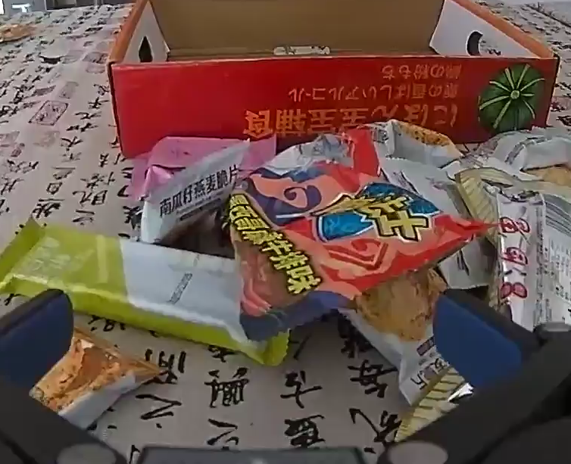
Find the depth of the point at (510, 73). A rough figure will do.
roughly 0.37m

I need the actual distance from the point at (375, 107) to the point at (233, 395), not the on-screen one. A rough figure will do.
roughly 0.23m

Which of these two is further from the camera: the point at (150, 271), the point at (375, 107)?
the point at (375, 107)

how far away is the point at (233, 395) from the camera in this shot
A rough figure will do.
roughly 0.22m

